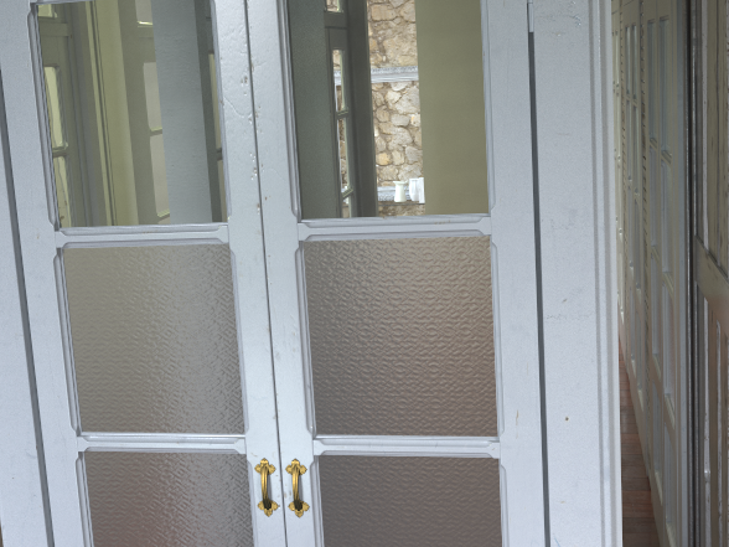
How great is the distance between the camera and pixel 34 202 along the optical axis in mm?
2170

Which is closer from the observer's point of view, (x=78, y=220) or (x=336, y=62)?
(x=336, y=62)

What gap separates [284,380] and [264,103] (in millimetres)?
539

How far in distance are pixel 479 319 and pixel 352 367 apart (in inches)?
10.4

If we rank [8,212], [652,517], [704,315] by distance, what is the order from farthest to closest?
[652,517] → [704,315] → [8,212]

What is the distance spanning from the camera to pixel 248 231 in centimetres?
210

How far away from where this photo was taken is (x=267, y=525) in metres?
2.22

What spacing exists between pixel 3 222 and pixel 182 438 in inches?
22.4

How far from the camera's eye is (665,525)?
4005 millimetres

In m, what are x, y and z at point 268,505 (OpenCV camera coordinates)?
(-0.19, 0.46, 2.20)

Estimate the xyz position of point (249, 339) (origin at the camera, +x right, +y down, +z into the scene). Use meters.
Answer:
(-0.23, 0.13, 2.15)

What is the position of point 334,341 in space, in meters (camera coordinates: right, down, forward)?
(-0.06, 0.13, 2.14)

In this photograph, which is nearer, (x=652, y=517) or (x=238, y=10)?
(x=238, y=10)

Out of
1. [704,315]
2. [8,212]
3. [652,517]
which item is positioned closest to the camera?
[8,212]

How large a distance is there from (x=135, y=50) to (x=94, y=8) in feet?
0.37

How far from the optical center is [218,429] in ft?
7.27

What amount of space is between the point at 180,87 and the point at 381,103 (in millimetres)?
391

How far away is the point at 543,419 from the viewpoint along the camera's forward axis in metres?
2.10

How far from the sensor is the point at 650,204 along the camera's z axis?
4.27m

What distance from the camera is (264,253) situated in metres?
2.12

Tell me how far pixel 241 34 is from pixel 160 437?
2.72 feet

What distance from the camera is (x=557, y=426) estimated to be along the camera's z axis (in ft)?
6.78

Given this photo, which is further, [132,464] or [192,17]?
[132,464]
